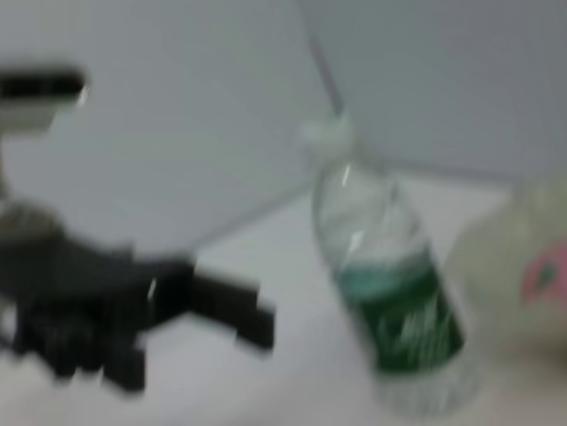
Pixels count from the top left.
The bottle: how long? approximately 178 millimeters
How much jaw opening does the bottle require? approximately 55 millimeters
Let me know the depth of the bottle. approximately 509 millimeters
